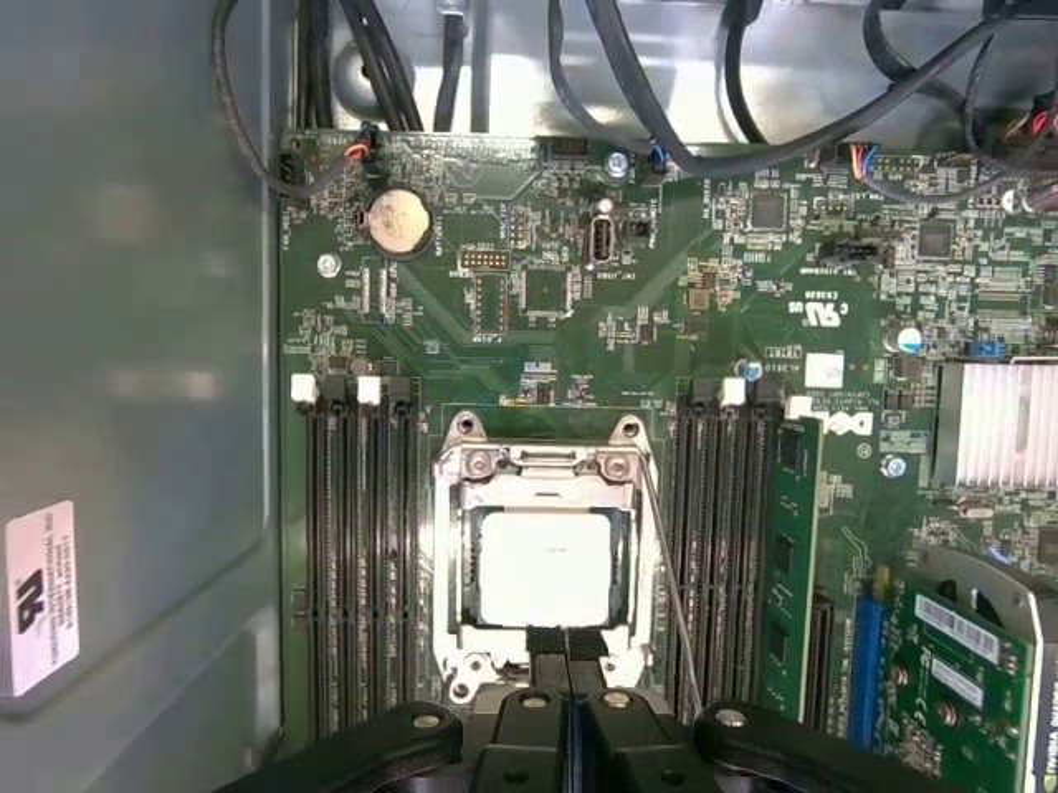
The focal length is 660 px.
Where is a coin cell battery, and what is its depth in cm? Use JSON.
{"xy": [394, 218], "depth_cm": 21.3}
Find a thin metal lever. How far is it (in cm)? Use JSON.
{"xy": [668, 580], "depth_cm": 23.0}
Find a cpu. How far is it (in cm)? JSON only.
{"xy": [544, 565], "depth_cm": 22.2}
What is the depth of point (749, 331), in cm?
22.5
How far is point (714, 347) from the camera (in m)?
0.23
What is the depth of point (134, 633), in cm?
14.4
